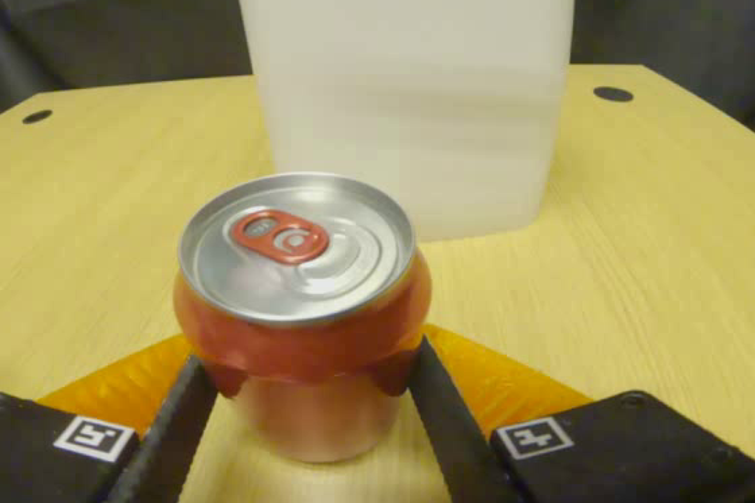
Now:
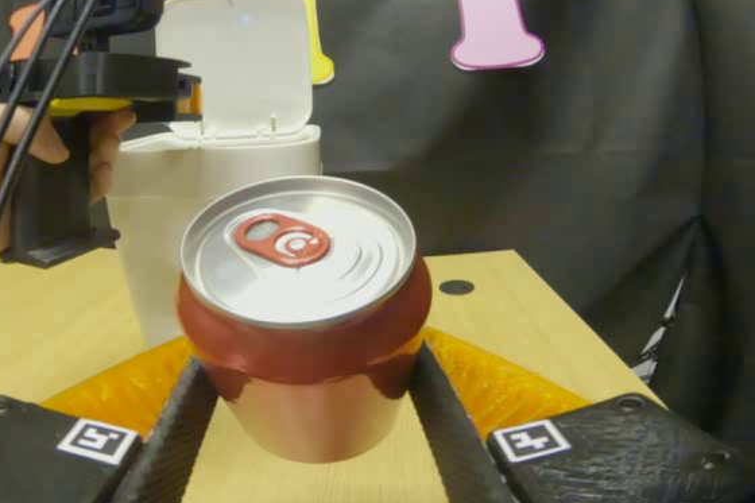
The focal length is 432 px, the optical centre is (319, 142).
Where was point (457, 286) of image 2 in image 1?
[614, 94]
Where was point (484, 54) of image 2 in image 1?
out of view
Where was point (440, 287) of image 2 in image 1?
[600, 100]
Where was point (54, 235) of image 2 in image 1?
moved
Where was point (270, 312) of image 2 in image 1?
moved
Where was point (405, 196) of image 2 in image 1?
out of view
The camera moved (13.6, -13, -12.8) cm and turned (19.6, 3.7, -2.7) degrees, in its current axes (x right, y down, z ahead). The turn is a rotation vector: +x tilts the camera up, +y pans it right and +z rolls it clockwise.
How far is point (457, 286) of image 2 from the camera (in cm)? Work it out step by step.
Match in image 1: (614, 94)
Lens distortion: too large to triangulate
Depth ≈ 58.4 cm
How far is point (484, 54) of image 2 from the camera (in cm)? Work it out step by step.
Match in image 1: out of view, so can't triangulate
Depth ≈ 65.6 cm
